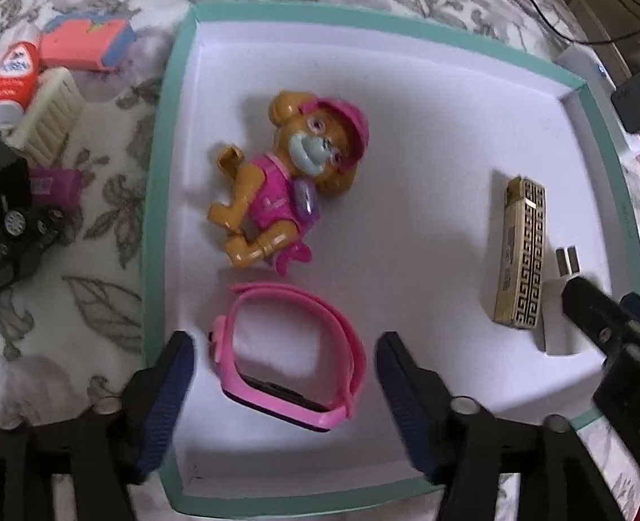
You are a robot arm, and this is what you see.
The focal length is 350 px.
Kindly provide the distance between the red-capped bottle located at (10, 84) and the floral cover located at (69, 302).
My estimate is 0.113 m.
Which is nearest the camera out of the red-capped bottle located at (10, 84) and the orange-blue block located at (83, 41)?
The red-capped bottle, I think.
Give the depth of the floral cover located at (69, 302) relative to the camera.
I'd say 0.128 m.
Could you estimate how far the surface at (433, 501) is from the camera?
0.139 m from the camera.
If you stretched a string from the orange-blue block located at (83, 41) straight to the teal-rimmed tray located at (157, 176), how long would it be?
About 0.115 m, straight-line.
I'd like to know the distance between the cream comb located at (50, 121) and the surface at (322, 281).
I'd say 0.155 m.
